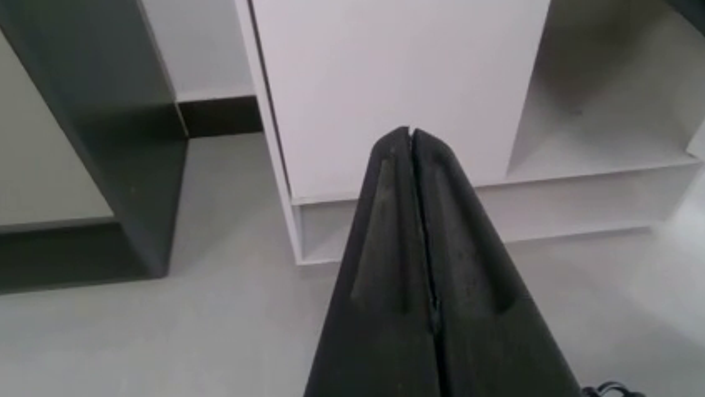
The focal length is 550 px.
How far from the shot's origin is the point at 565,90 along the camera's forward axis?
609mm

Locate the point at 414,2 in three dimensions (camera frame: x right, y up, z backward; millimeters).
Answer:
(45, 141, -382)

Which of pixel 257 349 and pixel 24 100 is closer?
pixel 24 100

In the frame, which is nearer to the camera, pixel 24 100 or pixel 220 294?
pixel 24 100

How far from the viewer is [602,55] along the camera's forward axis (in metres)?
0.638

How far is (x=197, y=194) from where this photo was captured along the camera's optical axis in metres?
0.721

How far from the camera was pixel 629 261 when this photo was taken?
2.038 ft

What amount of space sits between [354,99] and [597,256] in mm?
370

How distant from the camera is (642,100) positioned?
58.6cm

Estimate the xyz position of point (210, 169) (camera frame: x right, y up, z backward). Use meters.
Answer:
(-0.192, 0.040, -0.748)

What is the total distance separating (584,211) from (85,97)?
53.6cm

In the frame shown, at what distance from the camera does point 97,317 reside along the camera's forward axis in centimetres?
61.5

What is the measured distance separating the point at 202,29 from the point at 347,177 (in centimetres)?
29.7

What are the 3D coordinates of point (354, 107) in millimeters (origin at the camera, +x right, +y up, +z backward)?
(2, 76, -454)

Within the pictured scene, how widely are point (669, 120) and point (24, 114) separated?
0.612m

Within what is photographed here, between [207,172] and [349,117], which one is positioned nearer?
[349,117]

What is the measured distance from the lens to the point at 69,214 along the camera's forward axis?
1.736 feet

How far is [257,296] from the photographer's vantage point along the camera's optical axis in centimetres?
62.3

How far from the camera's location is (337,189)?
20.86 inches

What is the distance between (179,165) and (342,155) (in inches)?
12.64

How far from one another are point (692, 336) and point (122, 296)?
2.059 feet
